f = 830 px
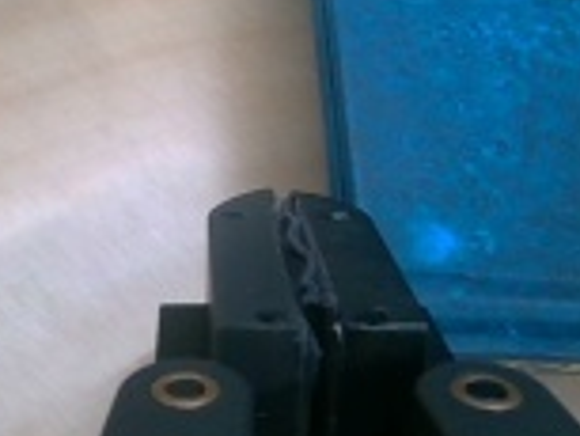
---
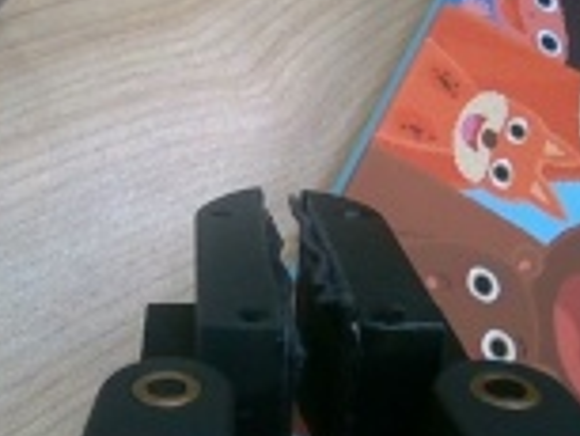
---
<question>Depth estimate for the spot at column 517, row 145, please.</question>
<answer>Its depth is about 145 millimeters.</answer>
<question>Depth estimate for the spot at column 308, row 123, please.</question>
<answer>Looks like 154 millimeters.</answer>
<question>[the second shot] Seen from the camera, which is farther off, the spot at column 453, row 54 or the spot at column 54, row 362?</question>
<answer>Looks like the spot at column 453, row 54.</answer>
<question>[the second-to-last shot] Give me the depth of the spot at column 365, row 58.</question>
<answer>It's about 126 millimeters away.</answer>
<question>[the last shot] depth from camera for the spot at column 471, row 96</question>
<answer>It's about 142 millimeters away.</answer>
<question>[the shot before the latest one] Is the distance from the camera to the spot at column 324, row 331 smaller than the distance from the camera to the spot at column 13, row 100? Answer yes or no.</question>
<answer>Yes</answer>
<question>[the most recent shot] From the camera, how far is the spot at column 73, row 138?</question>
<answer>Its depth is about 134 millimeters.</answer>
